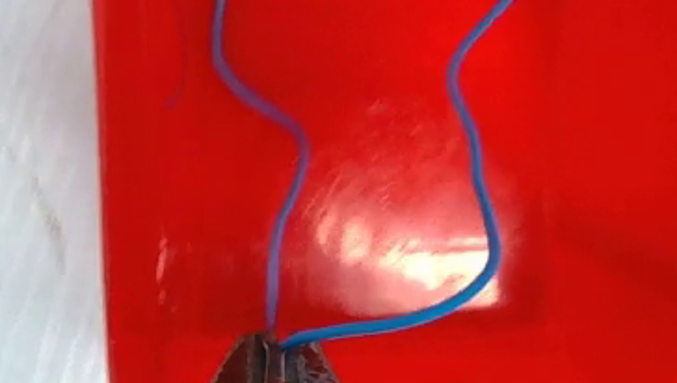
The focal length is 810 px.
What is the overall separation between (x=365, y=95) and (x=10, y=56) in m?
0.10

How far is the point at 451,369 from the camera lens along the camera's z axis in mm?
213

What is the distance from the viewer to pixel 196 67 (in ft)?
0.69

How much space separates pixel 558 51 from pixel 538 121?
0.062ft

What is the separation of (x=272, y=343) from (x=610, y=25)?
12.2 cm

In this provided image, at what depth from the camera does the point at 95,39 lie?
0.20m

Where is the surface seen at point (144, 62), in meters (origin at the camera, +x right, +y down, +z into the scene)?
(-0.051, -0.033, 0.205)

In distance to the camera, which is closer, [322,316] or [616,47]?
[616,47]

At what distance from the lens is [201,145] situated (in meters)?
0.21

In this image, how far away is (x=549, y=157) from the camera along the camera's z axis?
0.723 feet

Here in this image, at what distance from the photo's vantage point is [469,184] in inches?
8.71

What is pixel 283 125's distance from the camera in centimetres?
21.5

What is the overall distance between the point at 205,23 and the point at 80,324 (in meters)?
0.09

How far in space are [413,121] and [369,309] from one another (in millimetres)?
53

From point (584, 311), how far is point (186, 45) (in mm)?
125

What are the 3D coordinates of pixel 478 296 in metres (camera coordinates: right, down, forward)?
(0.038, 0.030, 0.225)

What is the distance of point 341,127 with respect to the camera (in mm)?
217

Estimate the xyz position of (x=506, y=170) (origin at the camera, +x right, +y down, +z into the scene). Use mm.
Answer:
(45, -5, 221)

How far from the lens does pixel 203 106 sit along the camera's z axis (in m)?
0.21
